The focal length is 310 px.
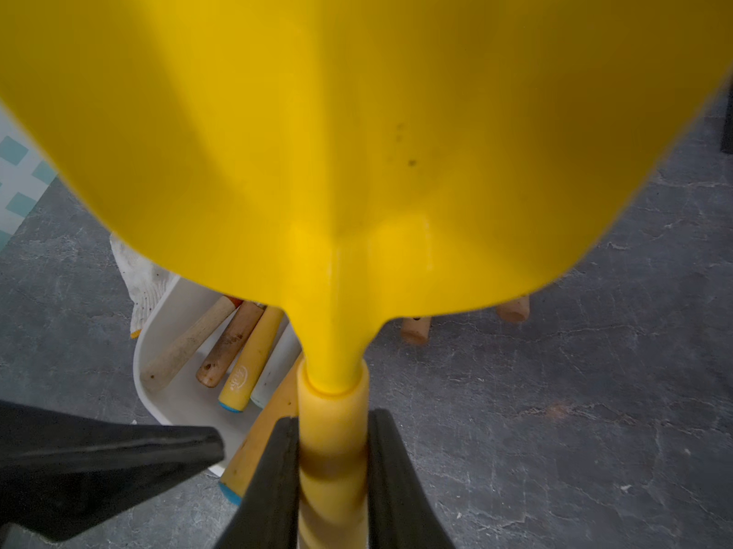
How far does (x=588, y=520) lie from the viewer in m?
0.237

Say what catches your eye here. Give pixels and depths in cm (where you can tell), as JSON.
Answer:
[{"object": "storage box", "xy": [145, 352], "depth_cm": 24.0}, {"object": "yellow shovel", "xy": [326, 143]}]

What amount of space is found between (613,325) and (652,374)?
0.125 ft

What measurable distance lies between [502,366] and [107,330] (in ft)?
1.353

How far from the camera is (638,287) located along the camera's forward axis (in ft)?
0.921

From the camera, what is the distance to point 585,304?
28.1 cm

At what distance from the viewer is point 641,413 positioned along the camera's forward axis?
0.831ft

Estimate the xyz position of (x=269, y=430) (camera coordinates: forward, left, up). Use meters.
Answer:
(0.198, 0.065, -0.095)

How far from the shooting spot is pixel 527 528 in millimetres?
238

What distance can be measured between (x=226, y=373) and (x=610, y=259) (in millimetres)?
353

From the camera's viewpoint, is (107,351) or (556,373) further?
(107,351)

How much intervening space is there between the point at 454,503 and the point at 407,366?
0.316ft

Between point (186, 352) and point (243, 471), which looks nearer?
point (243, 471)

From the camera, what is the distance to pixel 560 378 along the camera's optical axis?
10.44 inches

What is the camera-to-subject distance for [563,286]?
286mm

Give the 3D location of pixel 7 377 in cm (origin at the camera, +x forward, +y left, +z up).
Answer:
(32.0, 42.6, -11.5)

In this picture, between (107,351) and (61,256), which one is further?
(61,256)

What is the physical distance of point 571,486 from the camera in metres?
0.243
